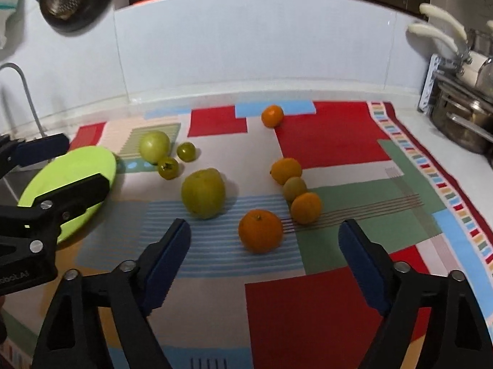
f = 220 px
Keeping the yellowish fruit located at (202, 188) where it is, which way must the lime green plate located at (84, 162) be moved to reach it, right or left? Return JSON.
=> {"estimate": "right"}
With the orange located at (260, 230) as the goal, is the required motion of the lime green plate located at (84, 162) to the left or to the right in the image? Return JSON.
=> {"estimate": "right"}
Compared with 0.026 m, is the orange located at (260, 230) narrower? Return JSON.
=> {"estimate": false}
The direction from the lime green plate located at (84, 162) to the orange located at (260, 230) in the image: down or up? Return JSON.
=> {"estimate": "down"}
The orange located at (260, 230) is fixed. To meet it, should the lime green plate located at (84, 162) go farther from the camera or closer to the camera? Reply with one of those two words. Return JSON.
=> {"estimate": "closer"}
